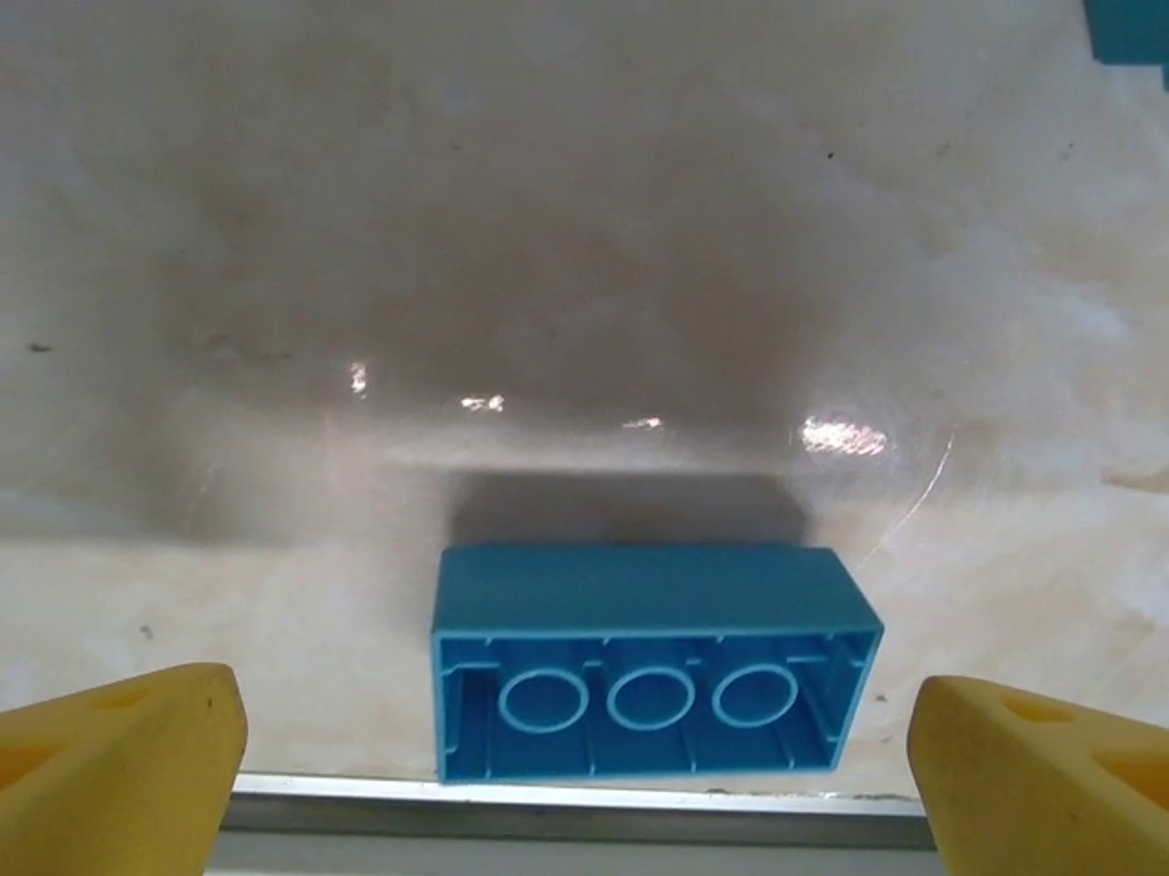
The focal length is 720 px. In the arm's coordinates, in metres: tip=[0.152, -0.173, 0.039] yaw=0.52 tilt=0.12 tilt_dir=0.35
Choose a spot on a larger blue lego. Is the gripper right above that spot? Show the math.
Larger blue lego: at (598, 661)
Going straight down, the gripper lands at: (571, 661)
Error right in the image ≈ 0.004 m
Error up in the image ≈ -0.002 m
Image right, in the arm's axes = (cos(yaw), sin(yaw)) = (cos(0.52), sin(0.52)) = (0.868, 0.497)
Image up, in the arm's axes = (-sin(yaw), cos(yaw)) = (-0.497, 0.868)
Move = error right × image right + error up × image up = 0.004 × (0.868, 0.497) + (-0.002) × (-0.497, 0.868) = (0.004, 0.000) m
New position = tip + move = (0.152, -0.173) + (0.004, 0.000) = (0.156, -0.173) m
Length of the move = √(0.004² + 0.000²) = 0.004 m
Lined up (within 0.02 m)? 0.004 < 0.02, so yes
